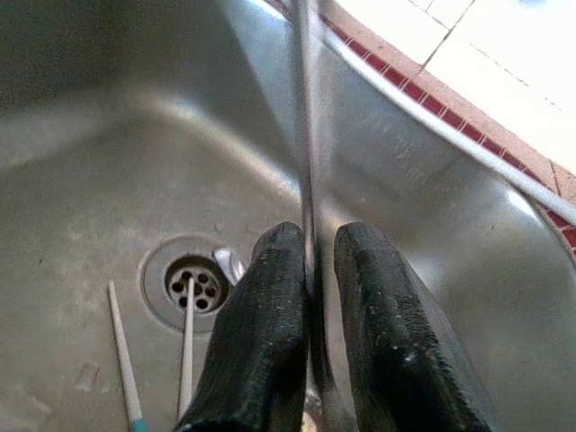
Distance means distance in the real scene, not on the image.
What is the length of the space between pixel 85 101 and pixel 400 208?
0.956ft

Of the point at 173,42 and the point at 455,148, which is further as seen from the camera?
the point at 173,42

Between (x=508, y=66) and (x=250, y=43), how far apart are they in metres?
0.23

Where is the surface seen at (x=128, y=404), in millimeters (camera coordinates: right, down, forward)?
(-95, 116, 214)

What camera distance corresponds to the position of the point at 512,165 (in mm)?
274

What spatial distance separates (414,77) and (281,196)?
16.1 cm

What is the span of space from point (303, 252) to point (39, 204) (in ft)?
0.84

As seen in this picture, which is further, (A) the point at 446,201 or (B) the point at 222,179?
(B) the point at 222,179

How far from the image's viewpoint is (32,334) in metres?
0.22

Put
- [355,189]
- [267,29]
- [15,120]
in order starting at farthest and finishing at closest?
[355,189] > [267,29] > [15,120]

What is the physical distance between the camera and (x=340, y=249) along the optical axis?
85 millimetres

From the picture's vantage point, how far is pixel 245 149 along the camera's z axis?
365 millimetres

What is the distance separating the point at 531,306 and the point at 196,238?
25.0 centimetres

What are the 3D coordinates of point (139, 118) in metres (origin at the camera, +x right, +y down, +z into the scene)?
(-0.141, -0.087, 0.343)

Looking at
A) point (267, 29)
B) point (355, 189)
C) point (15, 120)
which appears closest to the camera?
point (15, 120)

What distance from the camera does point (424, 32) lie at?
0.33 metres

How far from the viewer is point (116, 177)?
30.2 cm

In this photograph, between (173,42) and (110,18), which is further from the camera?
(173,42)

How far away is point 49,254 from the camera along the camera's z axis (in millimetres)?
247

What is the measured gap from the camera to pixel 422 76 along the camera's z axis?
0.32 meters

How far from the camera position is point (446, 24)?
322 millimetres

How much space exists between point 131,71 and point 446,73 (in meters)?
0.29

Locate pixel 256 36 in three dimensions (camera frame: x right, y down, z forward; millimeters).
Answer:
(-28, -147, 308)
